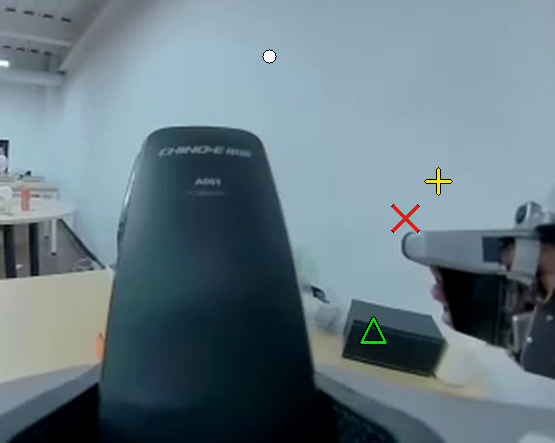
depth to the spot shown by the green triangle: 591 millimeters
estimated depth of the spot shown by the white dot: 1109 millimeters
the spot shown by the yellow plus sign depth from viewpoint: 754 millimeters
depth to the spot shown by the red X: 811 millimeters
